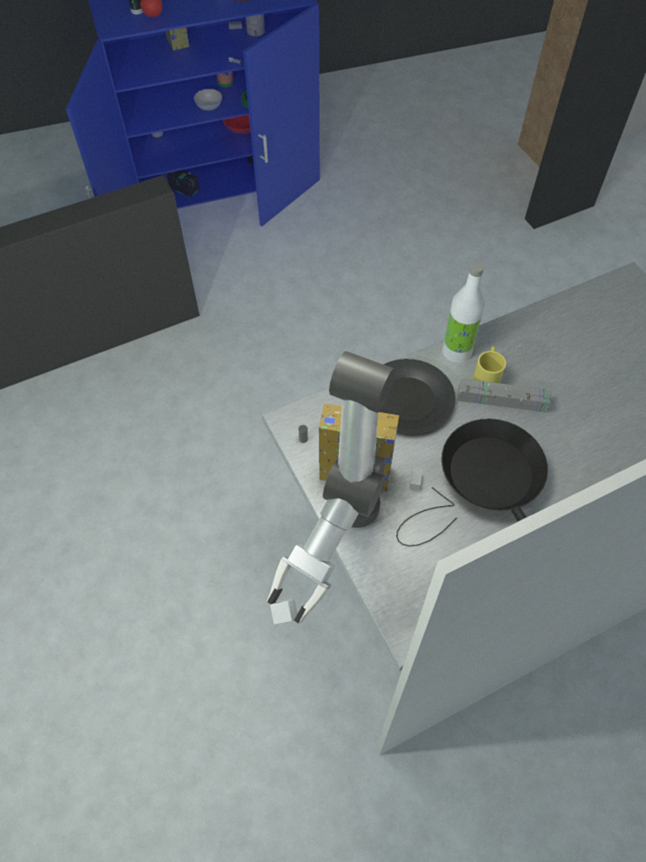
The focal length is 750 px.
The nearer to the camera, of the box seen at (504, 395) and point (374, 486), is point (374, 486).
Seen from the camera, the block seen at (283, 611) lies at a depth of 1.34 metres.
In this image, the depth of the mug seen at (490, 365) is roughly 1.87 metres.
In the real scene, the box seen at (504, 395) and the mug seen at (490, 365) are separated by 0.11 metres, point to point.
